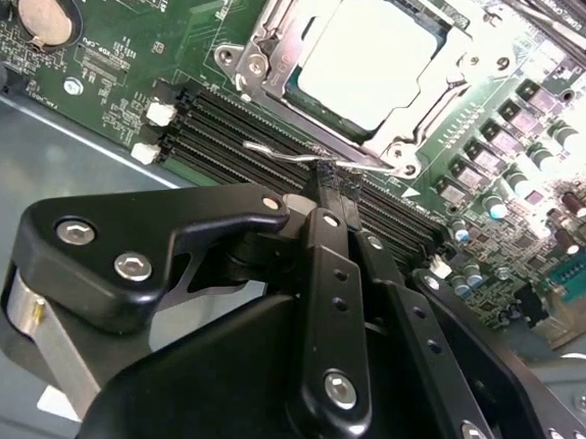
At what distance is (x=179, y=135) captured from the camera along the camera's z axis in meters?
0.18

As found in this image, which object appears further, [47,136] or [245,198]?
[47,136]

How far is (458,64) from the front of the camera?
154 millimetres

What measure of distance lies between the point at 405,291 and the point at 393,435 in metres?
0.04

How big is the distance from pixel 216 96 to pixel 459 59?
0.10 metres

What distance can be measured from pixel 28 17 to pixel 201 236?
5.15 inches

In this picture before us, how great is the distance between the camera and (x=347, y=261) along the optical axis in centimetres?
10.0

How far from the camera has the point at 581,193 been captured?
7.30 inches

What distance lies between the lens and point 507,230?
201 millimetres

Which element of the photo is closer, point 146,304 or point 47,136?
point 146,304

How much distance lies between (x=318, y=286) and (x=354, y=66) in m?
0.10

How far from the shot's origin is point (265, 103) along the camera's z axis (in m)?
0.17

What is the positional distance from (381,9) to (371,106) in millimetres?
35

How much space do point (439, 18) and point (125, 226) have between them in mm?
132

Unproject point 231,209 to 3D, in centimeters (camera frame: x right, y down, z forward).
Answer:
(-1.6, -0.2, 10.2)

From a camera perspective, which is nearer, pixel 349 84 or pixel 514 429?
pixel 514 429

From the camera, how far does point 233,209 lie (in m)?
0.10

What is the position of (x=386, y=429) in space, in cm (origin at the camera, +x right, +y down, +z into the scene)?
(1.6, 3.6, 6.8)

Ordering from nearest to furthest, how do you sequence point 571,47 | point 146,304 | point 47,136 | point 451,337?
point 146,304
point 451,337
point 571,47
point 47,136

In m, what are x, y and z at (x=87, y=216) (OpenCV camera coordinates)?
(-0.039, 0.000, 0.078)

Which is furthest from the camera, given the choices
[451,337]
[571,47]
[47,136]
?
[47,136]

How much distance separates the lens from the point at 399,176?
7.35 inches

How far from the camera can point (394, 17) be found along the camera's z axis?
0.14 m
